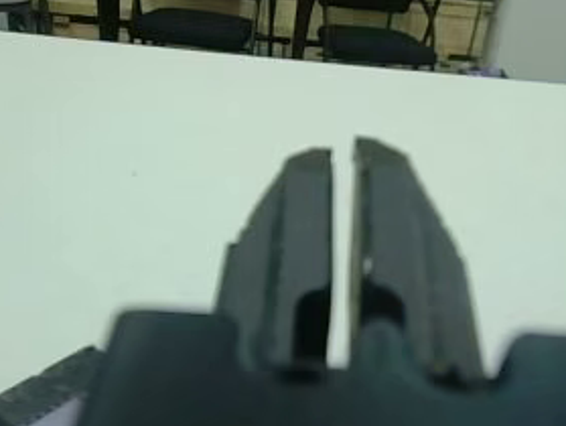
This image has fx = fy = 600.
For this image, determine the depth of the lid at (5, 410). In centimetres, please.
roughly 16.3 centimetres

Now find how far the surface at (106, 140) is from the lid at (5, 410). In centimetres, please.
roughly 26.2 centimetres

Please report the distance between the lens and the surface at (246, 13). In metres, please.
roughly 2.430 metres

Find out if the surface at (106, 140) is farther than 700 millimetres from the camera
no

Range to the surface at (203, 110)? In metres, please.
roughly 0.475 metres

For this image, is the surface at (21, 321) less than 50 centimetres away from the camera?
yes

